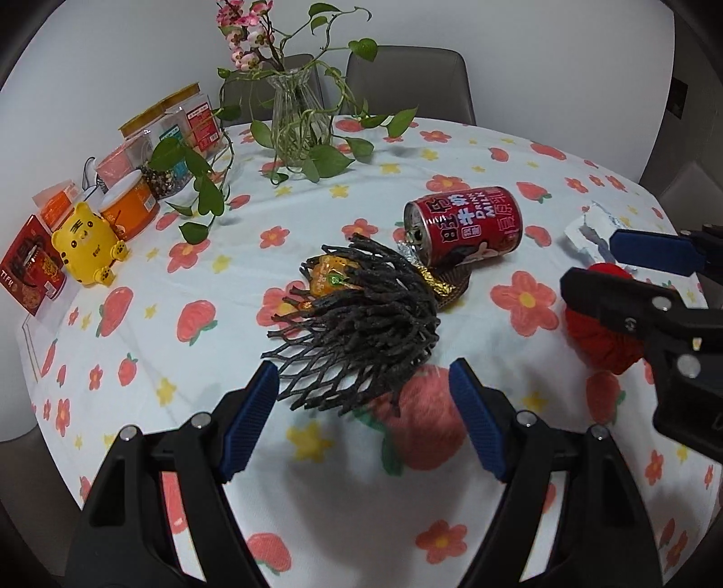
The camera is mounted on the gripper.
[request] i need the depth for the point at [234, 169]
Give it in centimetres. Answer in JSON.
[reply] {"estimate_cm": 40.5}
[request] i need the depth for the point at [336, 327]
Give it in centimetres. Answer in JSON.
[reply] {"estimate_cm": 16.5}
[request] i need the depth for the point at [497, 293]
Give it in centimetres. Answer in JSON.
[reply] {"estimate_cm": 22.2}
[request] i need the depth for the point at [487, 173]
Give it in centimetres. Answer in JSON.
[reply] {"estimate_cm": 33.1}
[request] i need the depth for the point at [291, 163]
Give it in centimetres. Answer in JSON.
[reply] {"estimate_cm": 36.5}
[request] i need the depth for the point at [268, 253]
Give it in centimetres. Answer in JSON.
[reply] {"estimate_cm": 27.3}
